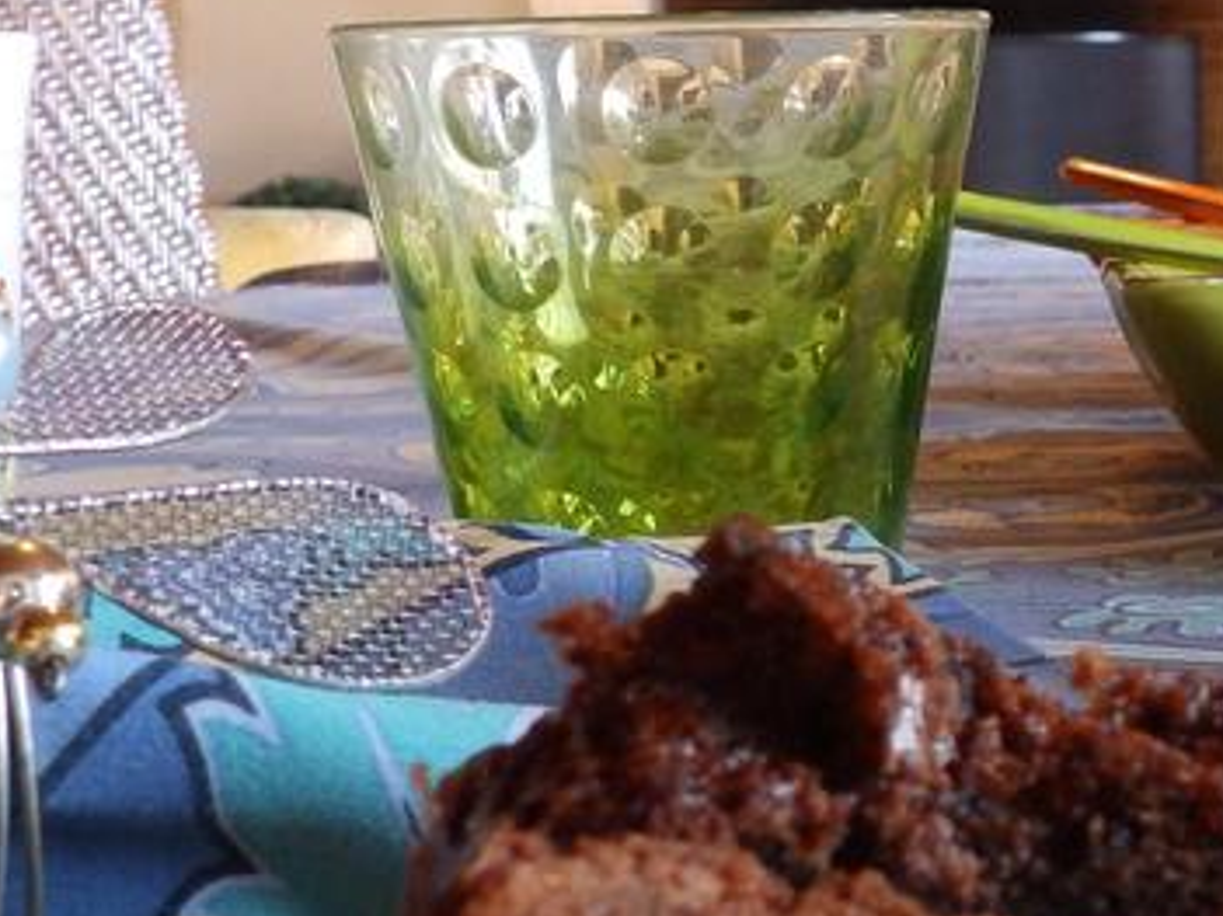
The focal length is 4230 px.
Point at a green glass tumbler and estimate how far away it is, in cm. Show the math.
Position in the image: (670, 252)
Endpoints: (378, 224), (942, 276)
Size in the image = sqrt((942 - 378)**2 + (276 - 224)**2) = 566 px
Real size ~ 7.4 cm
Depth = focal length * real size / size in the image = 4230 * 7.4 / 566 = 55.3 cm
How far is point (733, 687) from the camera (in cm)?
36.7
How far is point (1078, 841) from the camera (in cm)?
36.8
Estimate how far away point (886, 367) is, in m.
0.570
